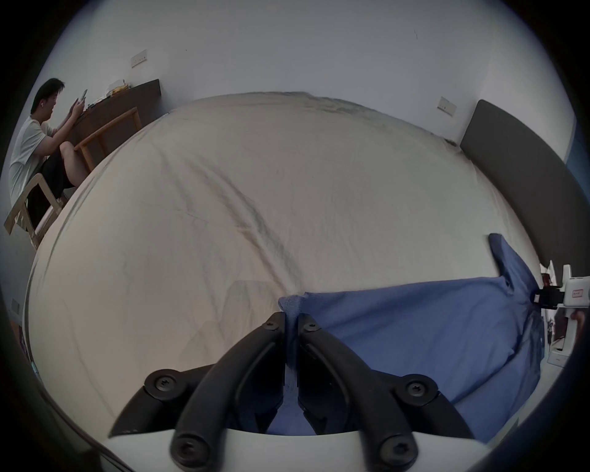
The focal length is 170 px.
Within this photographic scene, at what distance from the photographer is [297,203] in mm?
237

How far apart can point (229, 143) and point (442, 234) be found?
0.473 metres

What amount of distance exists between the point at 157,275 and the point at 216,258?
0.077 m

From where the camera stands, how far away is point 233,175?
10.53 inches

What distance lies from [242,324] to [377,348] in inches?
4.91

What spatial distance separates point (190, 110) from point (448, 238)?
1.035 metres

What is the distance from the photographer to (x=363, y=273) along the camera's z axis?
0.183m

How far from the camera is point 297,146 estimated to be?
350 mm

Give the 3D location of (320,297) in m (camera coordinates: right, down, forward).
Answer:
(0.022, 0.054, 0.148)

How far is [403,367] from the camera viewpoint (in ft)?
0.375

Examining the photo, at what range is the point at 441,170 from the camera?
419 millimetres

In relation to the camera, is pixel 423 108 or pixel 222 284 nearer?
pixel 222 284

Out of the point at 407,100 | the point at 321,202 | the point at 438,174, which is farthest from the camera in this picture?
the point at 407,100

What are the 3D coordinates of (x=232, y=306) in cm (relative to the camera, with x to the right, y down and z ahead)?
(-5.9, 6.6, 15.0)

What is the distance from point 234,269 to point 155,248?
0.115 meters

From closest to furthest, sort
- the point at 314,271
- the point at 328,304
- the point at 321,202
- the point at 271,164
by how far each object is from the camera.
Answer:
the point at 328,304 → the point at 314,271 → the point at 321,202 → the point at 271,164

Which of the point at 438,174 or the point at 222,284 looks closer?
the point at 222,284

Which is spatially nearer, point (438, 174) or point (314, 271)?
point (314, 271)

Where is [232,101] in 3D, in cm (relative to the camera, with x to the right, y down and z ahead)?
(-31.0, -66.8, 65.9)

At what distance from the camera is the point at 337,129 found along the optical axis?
455mm

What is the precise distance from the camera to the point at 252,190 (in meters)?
0.247

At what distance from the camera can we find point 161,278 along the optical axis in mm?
155

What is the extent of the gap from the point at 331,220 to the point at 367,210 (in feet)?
0.217
